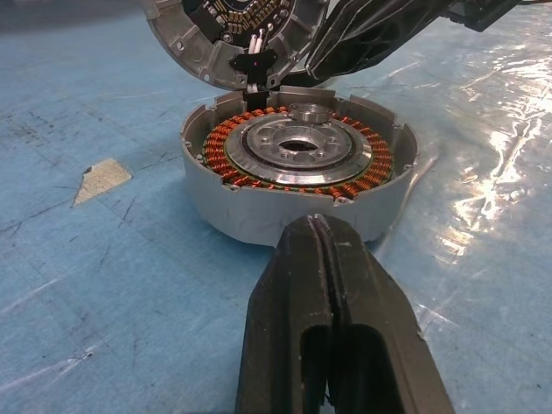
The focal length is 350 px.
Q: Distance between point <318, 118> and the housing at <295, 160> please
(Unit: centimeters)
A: It's about 3.4 cm.
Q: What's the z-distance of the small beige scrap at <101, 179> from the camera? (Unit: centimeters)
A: It's 16.5 cm away.
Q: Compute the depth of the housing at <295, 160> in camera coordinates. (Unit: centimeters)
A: That's 13.0 cm.
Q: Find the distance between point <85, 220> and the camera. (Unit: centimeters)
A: About 14.3 cm.
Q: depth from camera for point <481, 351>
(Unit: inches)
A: 4.1 in, roughly.
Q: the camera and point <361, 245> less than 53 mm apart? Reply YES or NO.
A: NO.
